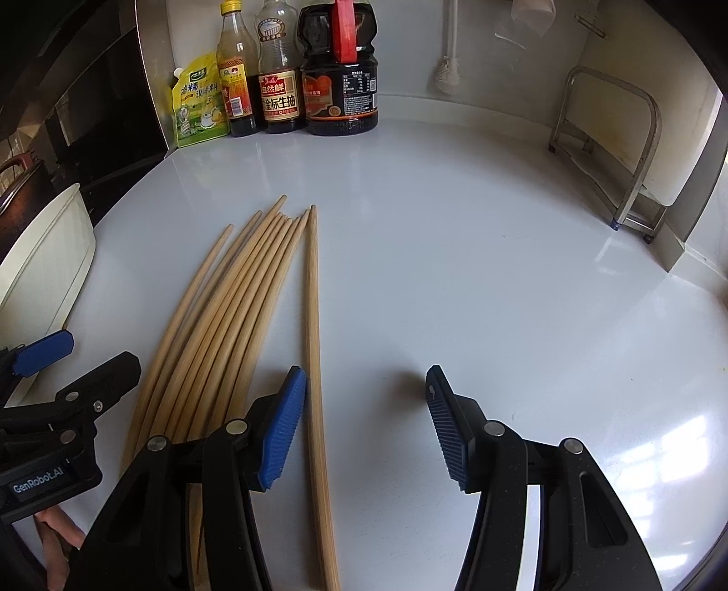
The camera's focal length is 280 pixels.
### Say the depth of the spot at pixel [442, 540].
8.3 centimetres.

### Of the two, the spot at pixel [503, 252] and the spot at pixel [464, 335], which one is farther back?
The spot at pixel [503, 252].

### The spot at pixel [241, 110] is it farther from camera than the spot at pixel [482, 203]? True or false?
True.

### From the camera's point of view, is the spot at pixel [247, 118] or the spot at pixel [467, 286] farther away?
The spot at pixel [247, 118].

